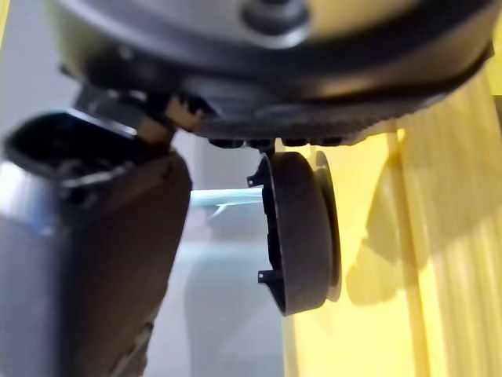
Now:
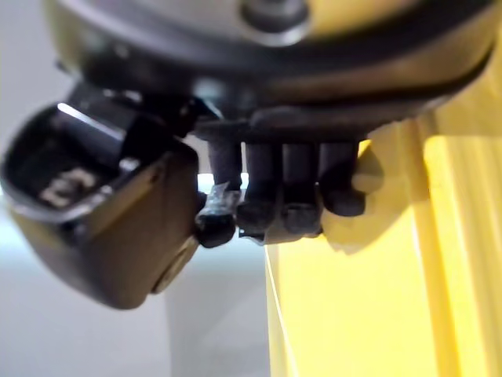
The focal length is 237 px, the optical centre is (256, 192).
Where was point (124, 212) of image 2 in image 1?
on the gripper
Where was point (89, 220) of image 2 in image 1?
on the gripper
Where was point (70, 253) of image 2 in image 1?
on the gripper
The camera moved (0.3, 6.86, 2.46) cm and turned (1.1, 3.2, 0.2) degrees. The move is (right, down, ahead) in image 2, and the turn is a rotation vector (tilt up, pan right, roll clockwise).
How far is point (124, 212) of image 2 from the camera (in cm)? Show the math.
Same point in image 1: it moves with the camera, so can't triangulate
Estimated depth ≈ 5.2 cm
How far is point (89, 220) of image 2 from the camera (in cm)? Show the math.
Same point in image 1: it moves with the camera, so can't triangulate
Estimated depth ≈ 4.6 cm
